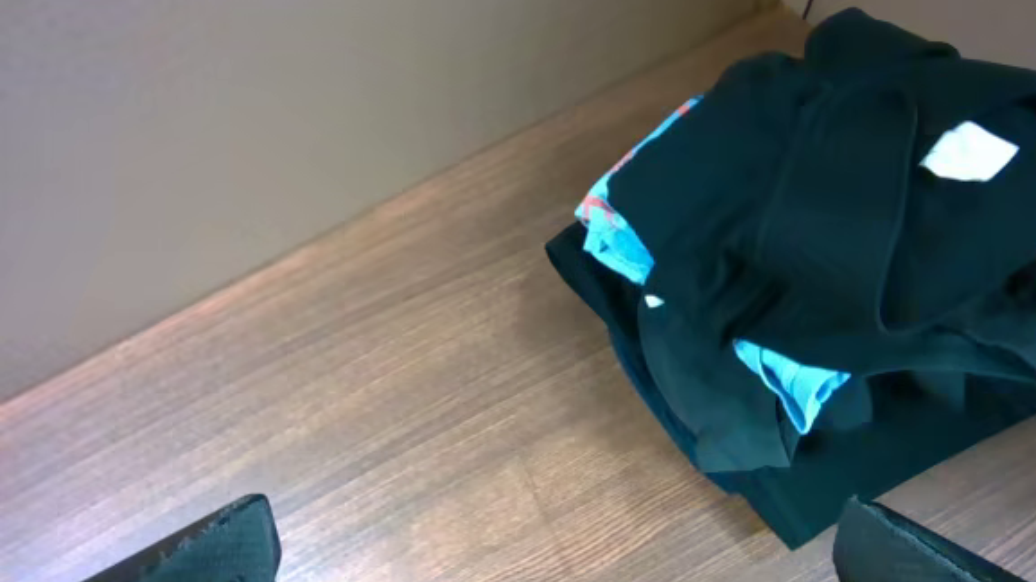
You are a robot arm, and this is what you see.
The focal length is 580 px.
Compute the depth of the crumpled black T-shirt in camera coordinates. I need it in cm. Number only. -> 27.3
With the gripper opened to 7 cm, will the small white label fit between the fingers? (yes/no) -> Yes.
Give me the range from the camera to the light-blue garment. I need it in cm. Number only. -> 40.6
